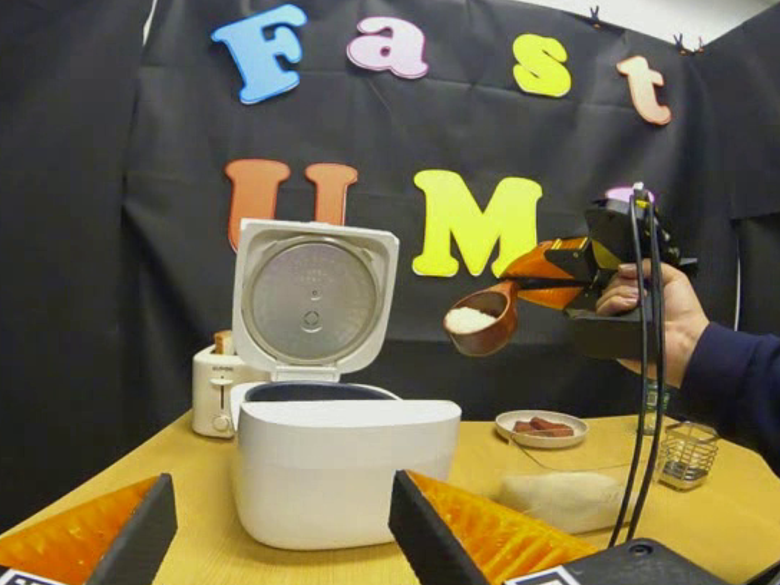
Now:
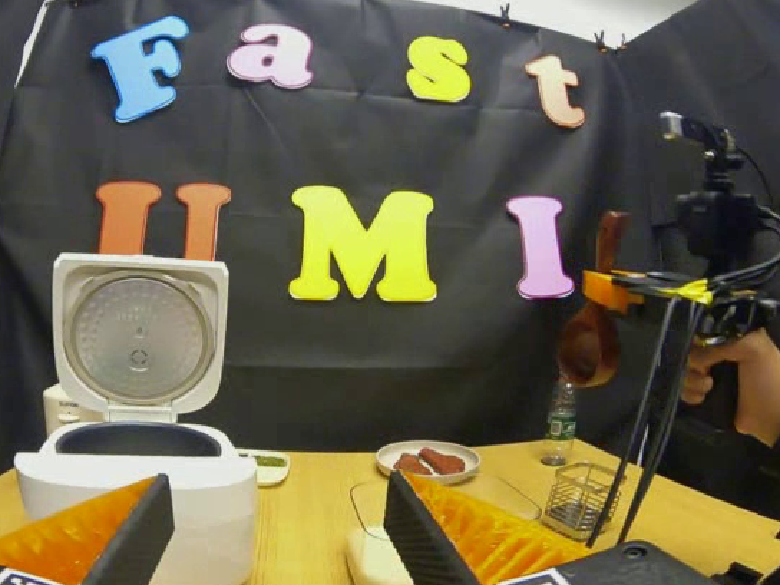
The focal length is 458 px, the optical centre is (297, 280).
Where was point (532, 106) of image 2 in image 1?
[625, 103]
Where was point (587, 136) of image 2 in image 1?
[673, 133]
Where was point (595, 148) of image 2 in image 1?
[681, 144]
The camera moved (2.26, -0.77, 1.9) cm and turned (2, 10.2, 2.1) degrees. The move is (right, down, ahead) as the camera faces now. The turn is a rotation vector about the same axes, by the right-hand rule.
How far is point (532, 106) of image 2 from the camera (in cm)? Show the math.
In image 1: (625, 103)
Lens distortion: too large to triangulate
Depth: about 25.9 cm
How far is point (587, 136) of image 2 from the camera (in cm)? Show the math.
In image 1: (673, 133)
Lens distortion: too large to triangulate
Depth: about 25.6 cm
